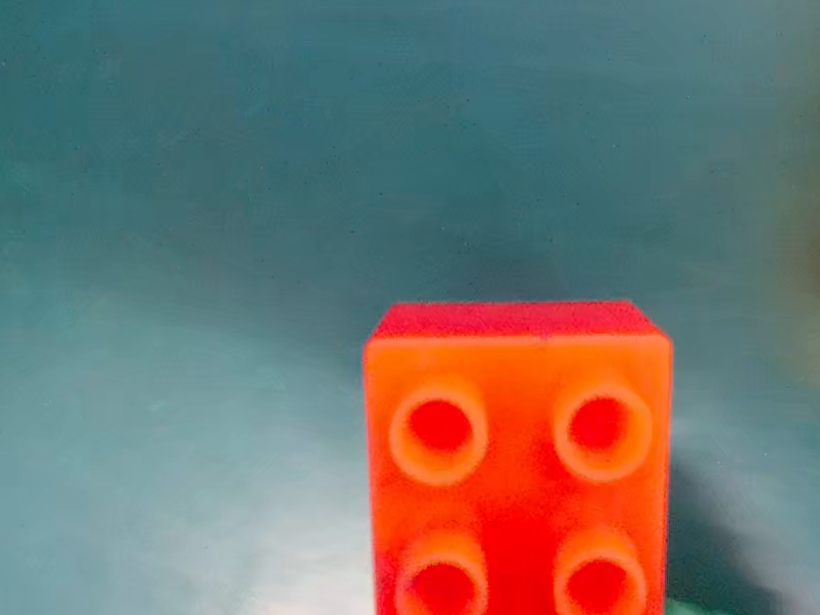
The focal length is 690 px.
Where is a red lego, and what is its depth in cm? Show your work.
Location: (517, 398)
Edges: (376, 566), (664, 566)
Apparent size = 664 - 376 = 288 px
Physical size: about 3.2 cm
Depth = focal length * physical size / apparent size = 690 * 3.2 / 288 = 7.7 cm
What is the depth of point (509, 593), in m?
0.076
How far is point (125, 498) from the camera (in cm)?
14.2
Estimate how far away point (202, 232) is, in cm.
13.6
